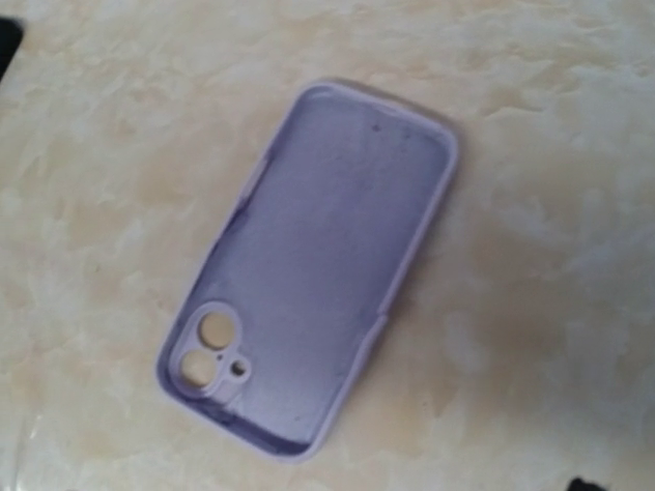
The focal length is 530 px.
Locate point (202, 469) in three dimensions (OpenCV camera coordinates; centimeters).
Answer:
(-5.1, 9.2, 20.3)

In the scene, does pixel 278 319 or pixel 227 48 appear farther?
pixel 227 48

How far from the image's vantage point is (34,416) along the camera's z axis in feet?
0.712

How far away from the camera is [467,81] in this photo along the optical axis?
0.230 m

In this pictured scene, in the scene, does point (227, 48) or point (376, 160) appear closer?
point (376, 160)

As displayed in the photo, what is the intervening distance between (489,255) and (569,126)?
0.230 ft

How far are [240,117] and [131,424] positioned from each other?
0.145 metres

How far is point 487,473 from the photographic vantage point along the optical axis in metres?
0.190

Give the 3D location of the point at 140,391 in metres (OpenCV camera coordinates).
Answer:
(-0.080, 0.062, 0.214)

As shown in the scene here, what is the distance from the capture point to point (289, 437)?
0.203 metres

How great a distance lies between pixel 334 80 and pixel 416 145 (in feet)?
0.165

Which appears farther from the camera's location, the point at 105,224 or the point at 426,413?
the point at 105,224

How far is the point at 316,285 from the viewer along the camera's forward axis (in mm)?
216

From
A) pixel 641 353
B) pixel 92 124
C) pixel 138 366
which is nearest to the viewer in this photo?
pixel 641 353

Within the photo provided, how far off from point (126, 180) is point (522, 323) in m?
0.187

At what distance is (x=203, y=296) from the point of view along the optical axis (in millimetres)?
221

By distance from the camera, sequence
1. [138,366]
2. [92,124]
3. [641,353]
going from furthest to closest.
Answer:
[92,124], [138,366], [641,353]

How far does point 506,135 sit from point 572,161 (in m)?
0.031

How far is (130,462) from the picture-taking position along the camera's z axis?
0.680 ft

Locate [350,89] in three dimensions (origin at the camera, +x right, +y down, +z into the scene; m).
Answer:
(0.011, -0.071, 0.235)

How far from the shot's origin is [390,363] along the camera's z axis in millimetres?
205

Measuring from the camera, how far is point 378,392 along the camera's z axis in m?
0.203

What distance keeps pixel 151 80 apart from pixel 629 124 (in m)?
0.228
